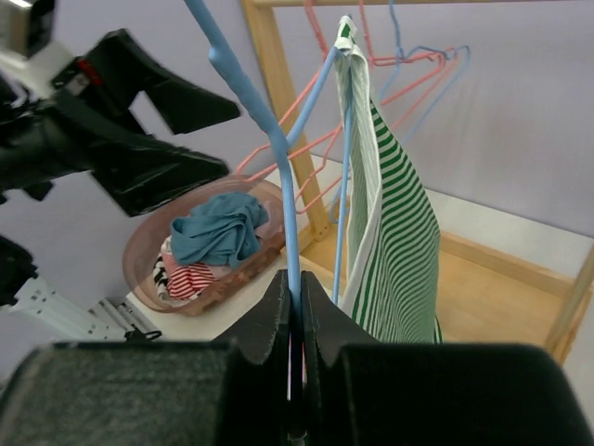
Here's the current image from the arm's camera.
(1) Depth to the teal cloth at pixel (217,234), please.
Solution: 83.0 centimeters
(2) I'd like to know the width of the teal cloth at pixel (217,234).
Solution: 19.3 centimeters
